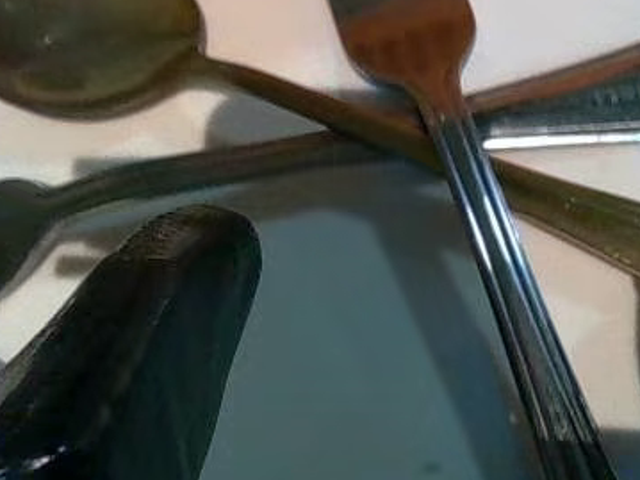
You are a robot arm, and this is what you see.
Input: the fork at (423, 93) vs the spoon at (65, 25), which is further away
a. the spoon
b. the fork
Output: a
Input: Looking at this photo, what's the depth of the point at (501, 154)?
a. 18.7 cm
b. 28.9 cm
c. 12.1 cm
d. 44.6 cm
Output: c
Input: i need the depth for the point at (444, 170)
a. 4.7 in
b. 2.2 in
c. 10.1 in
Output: a
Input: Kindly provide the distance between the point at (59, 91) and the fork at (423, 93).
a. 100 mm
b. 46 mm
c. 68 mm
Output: c
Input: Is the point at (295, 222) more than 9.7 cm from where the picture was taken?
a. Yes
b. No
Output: a
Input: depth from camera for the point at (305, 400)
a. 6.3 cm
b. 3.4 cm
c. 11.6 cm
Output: c
